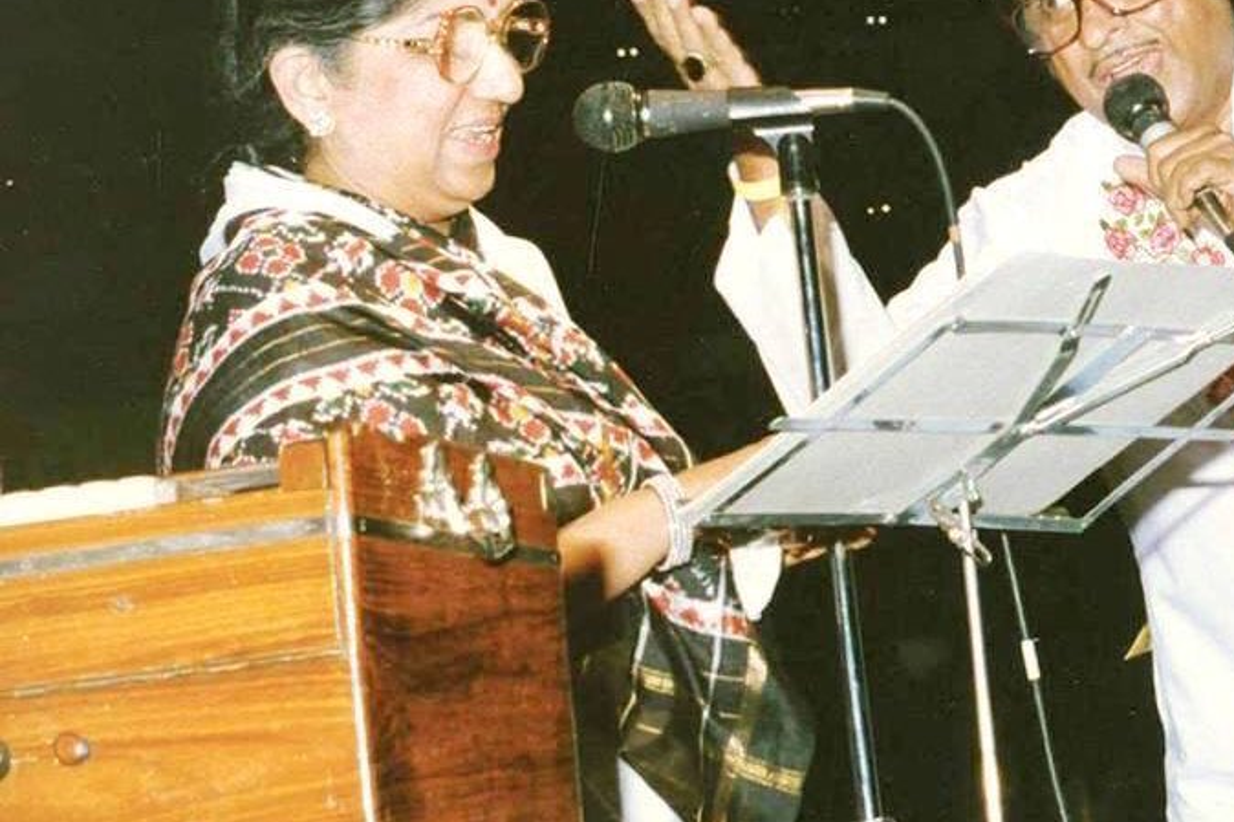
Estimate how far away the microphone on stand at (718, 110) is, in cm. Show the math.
Edge pixels: (572, 109), (903, 109)
Real span ≈ 36.2 cm
Span in the image = 903 - 572 = 331 px
Focal length ≈ 1930 px
Depth = focal length * real span / span in the image = 1930 * 36.2 / 331 = 211.1 cm
